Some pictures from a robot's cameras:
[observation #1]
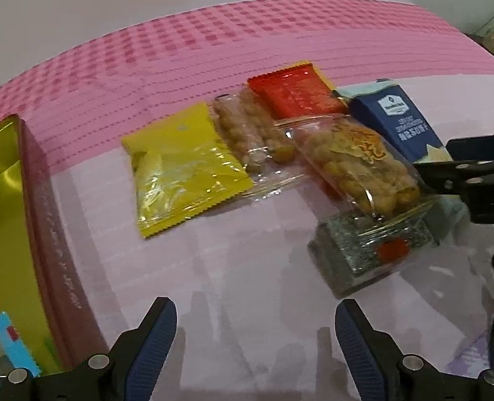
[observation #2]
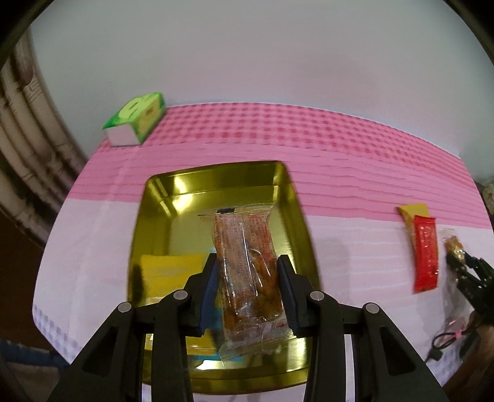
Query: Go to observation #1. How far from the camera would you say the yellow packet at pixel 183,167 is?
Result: It's 18.3 cm away.
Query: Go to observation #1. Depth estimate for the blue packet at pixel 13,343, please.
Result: Looks like 10.7 cm.
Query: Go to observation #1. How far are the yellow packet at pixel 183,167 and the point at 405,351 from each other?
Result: Just about 17.0 cm.
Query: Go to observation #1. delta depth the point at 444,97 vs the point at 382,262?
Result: It's 13.3 cm farther away.
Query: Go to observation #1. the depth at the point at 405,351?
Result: The depth is 12.8 cm.
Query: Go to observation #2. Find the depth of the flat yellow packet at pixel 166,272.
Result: Somewhere near 15.8 cm.
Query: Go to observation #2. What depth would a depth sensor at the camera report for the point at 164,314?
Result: It's 6.2 cm away.
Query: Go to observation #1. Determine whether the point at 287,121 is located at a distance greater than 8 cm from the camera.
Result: Yes
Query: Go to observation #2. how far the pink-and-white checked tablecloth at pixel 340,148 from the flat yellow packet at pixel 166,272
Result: It comes to 33.6 cm.
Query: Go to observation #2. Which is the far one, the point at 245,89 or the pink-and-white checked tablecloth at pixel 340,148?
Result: It would be the point at 245,89.
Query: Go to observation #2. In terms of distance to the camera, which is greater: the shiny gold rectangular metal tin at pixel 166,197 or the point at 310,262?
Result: Probably the shiny gold rectangular metal tin at pixel 166,197.
